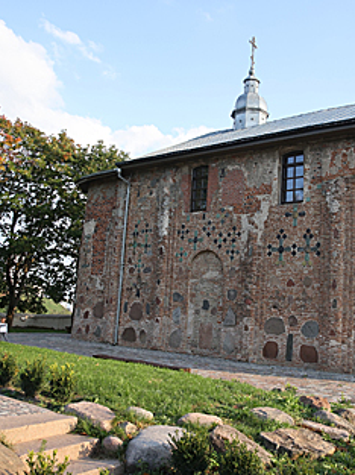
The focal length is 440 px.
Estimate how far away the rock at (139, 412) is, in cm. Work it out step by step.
Opposite edges: (128, 408), (153, 418)
True span ≈ 35.6 cm
Span in the image = √((153 − 128)² + (418 − 408)²) = 27 px
Depth = focal length × true span ÷ span in the image = 440 × 35.6 ÷ 27 = 580.1 cm
